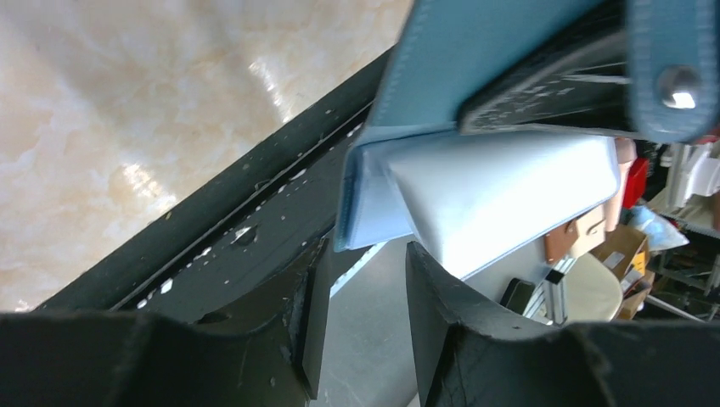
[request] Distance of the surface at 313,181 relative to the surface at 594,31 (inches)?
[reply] 9.3 in.
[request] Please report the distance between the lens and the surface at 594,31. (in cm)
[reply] 10.3 cm.
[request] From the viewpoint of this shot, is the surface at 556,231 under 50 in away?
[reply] Yes.
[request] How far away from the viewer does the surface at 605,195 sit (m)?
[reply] 0.157 m.
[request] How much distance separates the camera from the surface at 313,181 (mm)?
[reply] 309 mm.
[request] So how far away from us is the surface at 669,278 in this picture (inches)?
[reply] 178.6 in.
